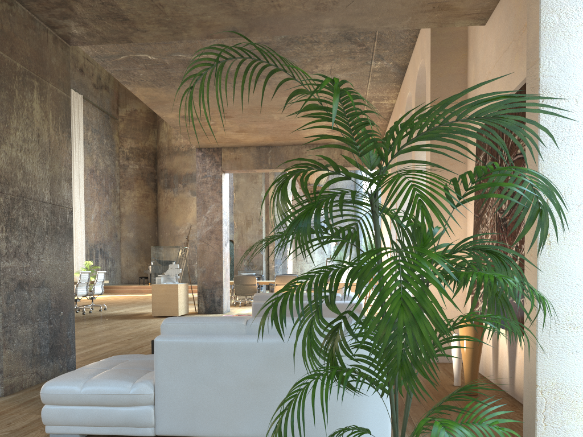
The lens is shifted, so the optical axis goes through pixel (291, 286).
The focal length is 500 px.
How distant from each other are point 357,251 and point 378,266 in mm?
1016

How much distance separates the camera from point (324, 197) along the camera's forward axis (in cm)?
185

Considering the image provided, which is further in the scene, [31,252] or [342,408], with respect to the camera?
[31,252]

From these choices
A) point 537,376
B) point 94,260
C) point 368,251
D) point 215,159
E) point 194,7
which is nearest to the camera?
point 368,251

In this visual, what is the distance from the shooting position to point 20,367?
4225 millimetres

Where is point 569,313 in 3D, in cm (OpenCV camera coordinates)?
(136, 14, 246)

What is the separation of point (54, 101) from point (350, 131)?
13.5 feet

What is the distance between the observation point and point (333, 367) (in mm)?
1709

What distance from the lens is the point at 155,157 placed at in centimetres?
2720

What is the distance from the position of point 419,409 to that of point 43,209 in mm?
3680

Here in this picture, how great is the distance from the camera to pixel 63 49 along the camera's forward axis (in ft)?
16.1

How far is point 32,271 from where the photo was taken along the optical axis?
14.4 ft

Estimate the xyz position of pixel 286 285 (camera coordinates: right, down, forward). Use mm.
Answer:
(-17, -3, 1796)

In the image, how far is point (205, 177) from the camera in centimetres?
1159

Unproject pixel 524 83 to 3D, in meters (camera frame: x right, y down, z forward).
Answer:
(1.70, -1.48, 3.65)

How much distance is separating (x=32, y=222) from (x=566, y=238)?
4.12 m

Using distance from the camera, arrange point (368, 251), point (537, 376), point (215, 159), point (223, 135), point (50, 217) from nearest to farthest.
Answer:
1. point (368, 251)
2. point (537, 376)
3. point (50, 217)
4. point (223, 135)
5. point (215, 159)

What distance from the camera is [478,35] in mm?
4849

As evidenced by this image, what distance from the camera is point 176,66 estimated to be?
695cm

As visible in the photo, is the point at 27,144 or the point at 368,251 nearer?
the point at 368,251

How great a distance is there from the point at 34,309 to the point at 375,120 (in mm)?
7224

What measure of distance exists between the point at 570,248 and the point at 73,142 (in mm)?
22100

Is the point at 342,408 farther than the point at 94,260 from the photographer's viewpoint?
No
